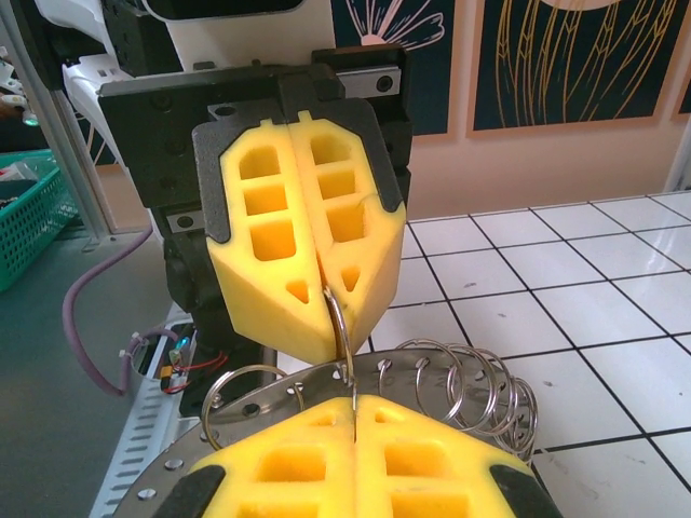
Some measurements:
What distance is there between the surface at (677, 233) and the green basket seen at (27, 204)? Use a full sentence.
The actual distance between the surface at (677, 233) and the green basket seen at (27, 204) is close to 0.916 m.
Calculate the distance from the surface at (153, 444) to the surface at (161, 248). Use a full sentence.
Measured in 3D, the distance from the surface at (153, 444) to the surface at (161, 248) is 0.355 m.
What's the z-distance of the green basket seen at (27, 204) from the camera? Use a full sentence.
The green basket seen at (27, 204) appears at a camera distance of 0.597 m.
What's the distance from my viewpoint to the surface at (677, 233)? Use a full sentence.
Along the camera's viewing axis, the surface at (677, 233) is 0.592 m out.
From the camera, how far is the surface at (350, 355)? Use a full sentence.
The surface at (350, 355) lies at roughly 0.101 m from the camera.
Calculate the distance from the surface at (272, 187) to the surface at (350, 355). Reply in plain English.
Straight-line distance, the surface at (272, 187) to the surface at (350, 355): 0.047 m.
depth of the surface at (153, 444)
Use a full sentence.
Looking through the camera, the surface at (153, 444) is about 0.360 m away.
